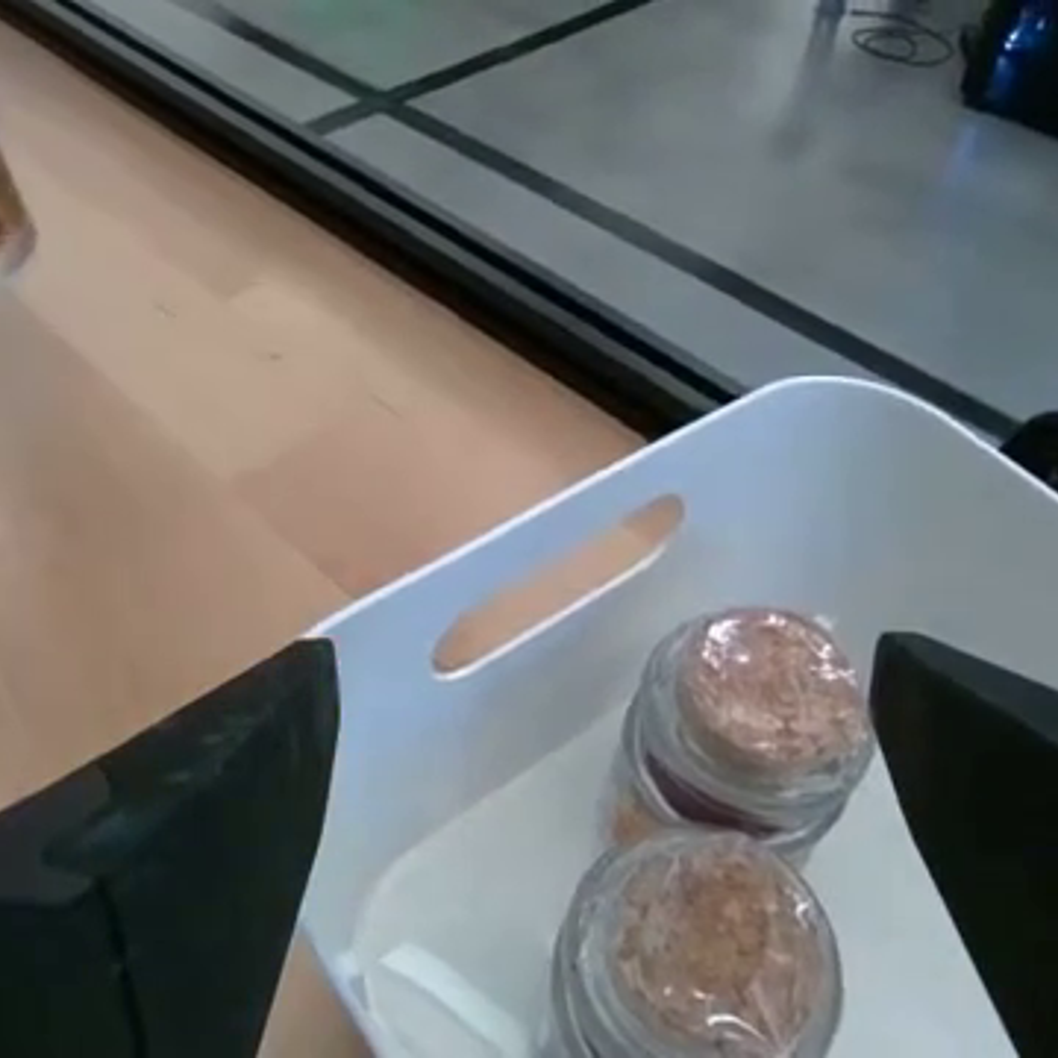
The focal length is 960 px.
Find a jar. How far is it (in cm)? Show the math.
Location: (697, 974)
Endpoints: (556, 944), (833, 944)
Size in pixels = 833 - 556 = 277 px
Real size ≈ 3.9 cm
Distance = focal length · real size / size in pixels = 960 · 3.9 / 277 = 13.5 cm
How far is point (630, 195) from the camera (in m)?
2.037
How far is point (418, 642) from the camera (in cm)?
15.2
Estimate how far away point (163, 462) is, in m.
0.271
